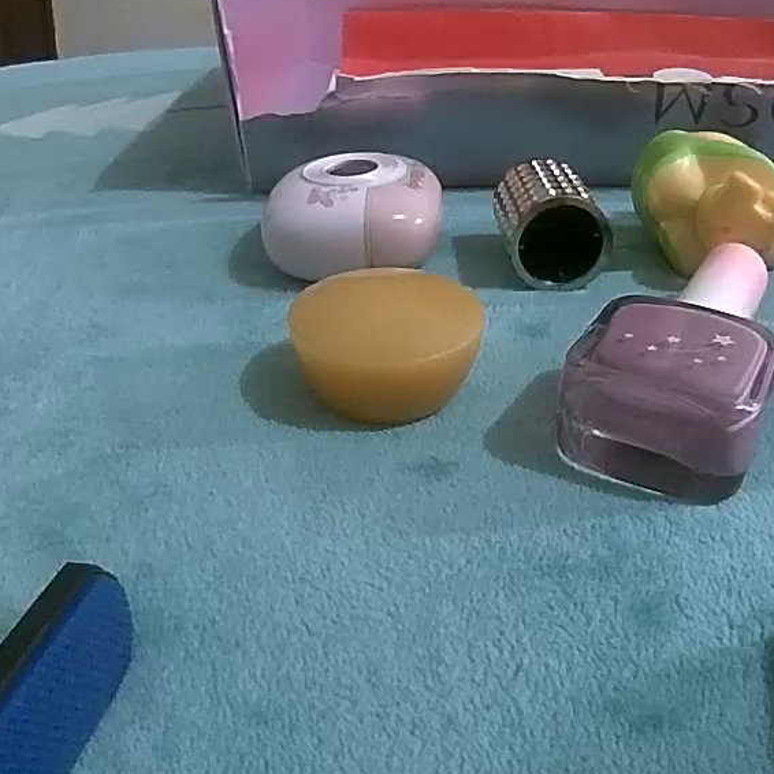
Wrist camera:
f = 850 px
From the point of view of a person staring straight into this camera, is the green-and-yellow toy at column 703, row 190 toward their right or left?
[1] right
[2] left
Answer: 2
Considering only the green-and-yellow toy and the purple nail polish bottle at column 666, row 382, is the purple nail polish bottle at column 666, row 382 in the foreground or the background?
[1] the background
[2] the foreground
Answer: 2
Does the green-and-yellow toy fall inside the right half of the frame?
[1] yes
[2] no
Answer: 1
